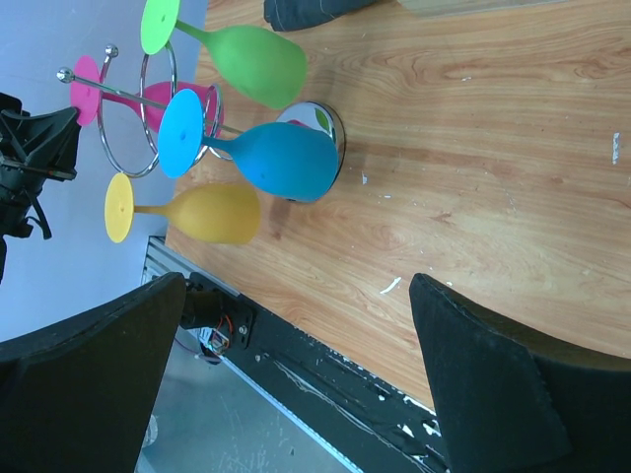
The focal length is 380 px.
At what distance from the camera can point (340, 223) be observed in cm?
51.0

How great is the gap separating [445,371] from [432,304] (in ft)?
0.07

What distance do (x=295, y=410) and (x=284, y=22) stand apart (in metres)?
0.57

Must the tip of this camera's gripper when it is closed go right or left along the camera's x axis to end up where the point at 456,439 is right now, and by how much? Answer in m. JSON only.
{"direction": "right", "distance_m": 0.047}

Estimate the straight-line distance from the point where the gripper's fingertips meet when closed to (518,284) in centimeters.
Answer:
29.5

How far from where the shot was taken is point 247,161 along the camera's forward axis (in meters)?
0.37

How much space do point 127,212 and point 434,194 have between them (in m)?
0.33

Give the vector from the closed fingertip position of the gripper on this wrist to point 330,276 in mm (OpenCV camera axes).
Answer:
(31, 38, 368)

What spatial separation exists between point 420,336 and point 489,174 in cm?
29.9

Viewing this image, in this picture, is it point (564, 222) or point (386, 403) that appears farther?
point (386, 403)

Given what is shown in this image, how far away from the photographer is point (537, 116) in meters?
0.36

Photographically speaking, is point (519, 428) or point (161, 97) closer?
point (519, 428)

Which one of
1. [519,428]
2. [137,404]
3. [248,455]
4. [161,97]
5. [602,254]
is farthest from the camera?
[248,455]

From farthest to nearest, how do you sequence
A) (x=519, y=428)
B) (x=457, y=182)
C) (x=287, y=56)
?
(x=287, y=56), (x=457, y=182), (x=519, y=428)

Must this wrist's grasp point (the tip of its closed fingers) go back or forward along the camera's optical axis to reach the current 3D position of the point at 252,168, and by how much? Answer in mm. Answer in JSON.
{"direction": "forward", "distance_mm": 227}

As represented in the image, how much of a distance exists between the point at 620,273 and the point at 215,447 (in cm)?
65.1

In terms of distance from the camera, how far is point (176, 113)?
33.3 cm

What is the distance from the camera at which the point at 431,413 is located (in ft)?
1.35

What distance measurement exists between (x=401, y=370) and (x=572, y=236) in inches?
8.87

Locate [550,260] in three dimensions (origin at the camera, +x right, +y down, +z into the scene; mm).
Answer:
(216, 24, 345)

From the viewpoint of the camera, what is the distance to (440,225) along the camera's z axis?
0.42 meters

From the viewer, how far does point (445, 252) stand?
412mm

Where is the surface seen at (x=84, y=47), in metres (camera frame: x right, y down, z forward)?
(-0.417, -0.340, 0.692)

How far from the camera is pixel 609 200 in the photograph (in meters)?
0.32

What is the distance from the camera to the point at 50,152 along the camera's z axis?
447 millimetres

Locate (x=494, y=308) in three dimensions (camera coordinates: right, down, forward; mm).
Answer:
(179, 74, 375)

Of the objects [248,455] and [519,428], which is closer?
[519,428]
